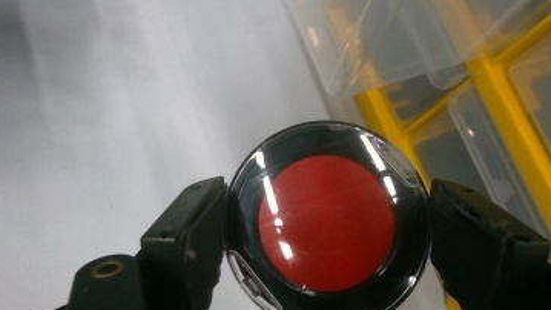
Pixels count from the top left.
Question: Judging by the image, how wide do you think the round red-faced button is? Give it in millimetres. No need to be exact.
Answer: 33

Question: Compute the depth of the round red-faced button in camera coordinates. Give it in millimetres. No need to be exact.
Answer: 82

